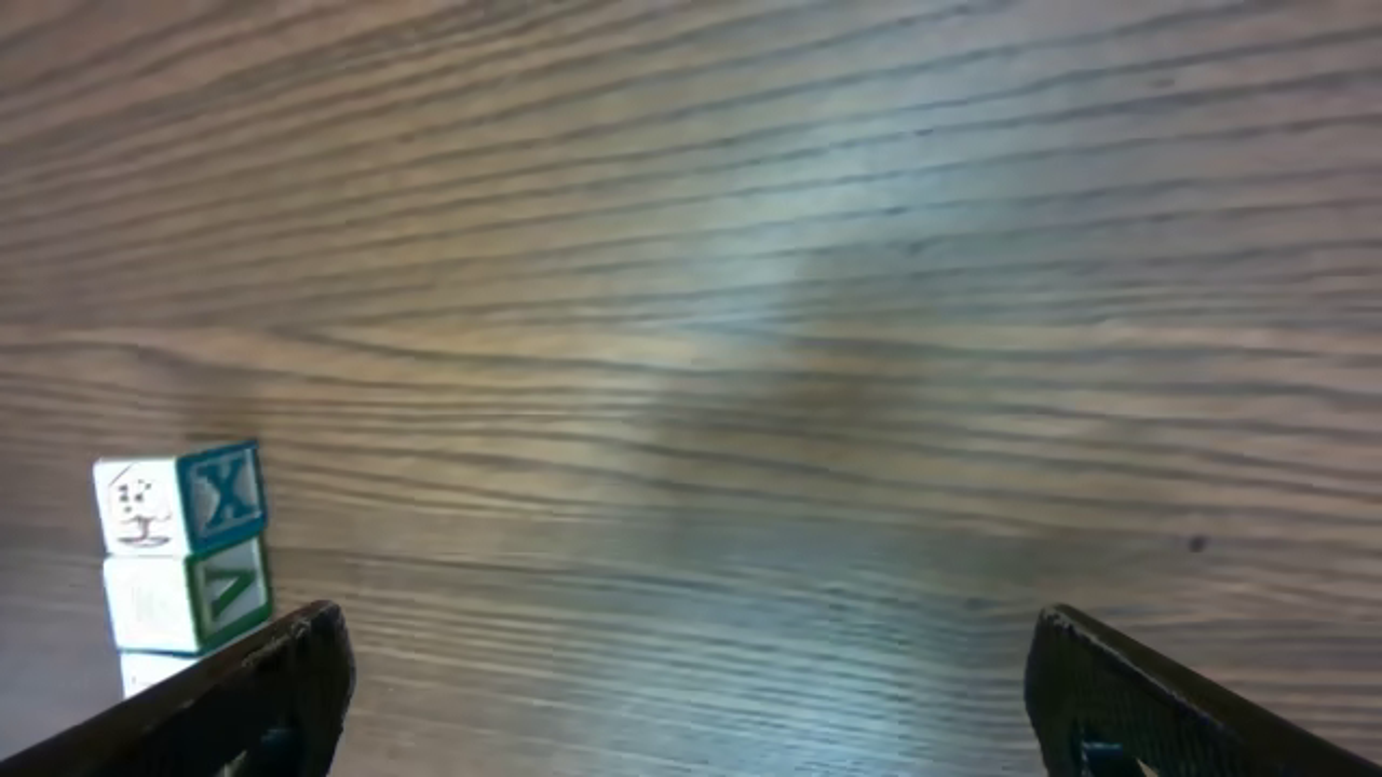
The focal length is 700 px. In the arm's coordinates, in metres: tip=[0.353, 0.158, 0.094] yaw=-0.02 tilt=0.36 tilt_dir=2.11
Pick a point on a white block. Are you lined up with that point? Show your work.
White block: at (195, 601)
Going straight down, the gripper lands at: (759, 467)
Error right in the image ≈ -0.164 m
Error up in the image ≈ -0.043 m
Image right, in the arm's axes = (cos(yaw), sin(yaw)) = (cos(-0.02), sin(-0.02)) = (1.000, -0.020)
Image up, in the arm's axes = (-sin(yaw), cos(yaw)) = (0.020, 1.000)
Move = error right * image right + error up * image up = -0.164 * (1.000, -0.020) + (-0.043) * (0.020, 1.000) = (-0.165, -0.040) m
Target = tip + move = (0.353, 0.158) + (-0.165, -0.040) = (0.188, 0.118) m
Length of the move = sqrt((-0.165)^2 + (-0.040)^2) = 0.170 m
Lined up (within 0.02 m)? 0.170 >= 0.02, so no
